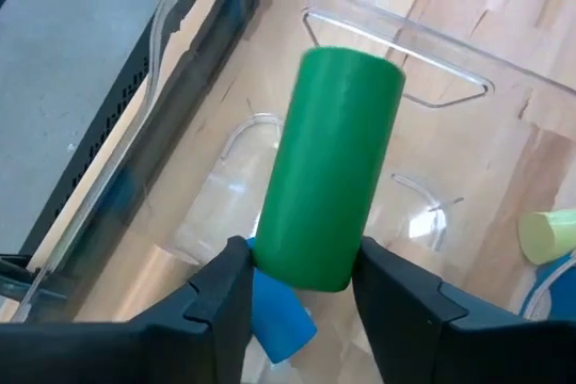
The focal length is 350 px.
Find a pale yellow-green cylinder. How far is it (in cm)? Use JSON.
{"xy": [564, 232], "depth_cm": 17.3}
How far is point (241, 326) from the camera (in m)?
0.082
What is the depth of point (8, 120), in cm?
121.1
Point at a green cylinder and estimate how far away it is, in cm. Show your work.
Location: (335, 160)
Edges: (295, 287), (358, 51)
Apparent size = √((358 − 295)² + (287 − 51)²) = 244 px
True size ≈ 6.1 cm
Depth = focal length × true size / apparent size = 350 × 6.1 / 244 = 8.8 cm
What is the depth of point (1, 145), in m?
1.196
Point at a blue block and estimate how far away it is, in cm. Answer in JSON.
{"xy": [276, 319], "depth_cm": 17.3}
